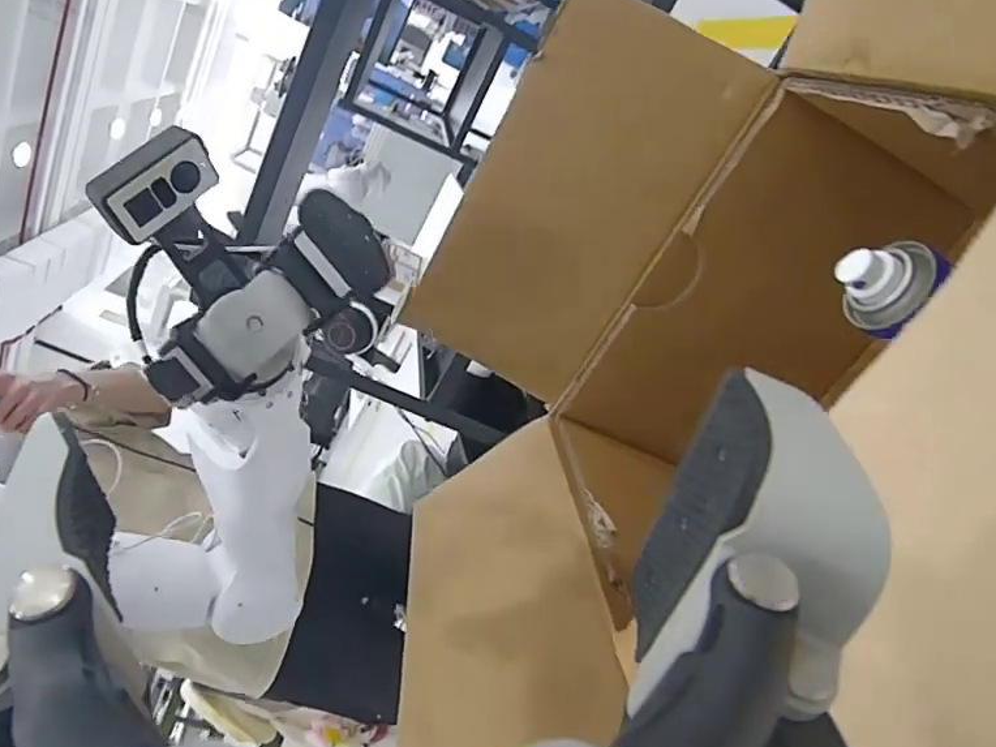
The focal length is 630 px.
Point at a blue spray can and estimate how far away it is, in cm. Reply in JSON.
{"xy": [887, 284], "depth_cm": 26.9}
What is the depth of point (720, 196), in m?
0.353
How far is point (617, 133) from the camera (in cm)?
33.5
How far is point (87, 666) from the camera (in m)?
0.073
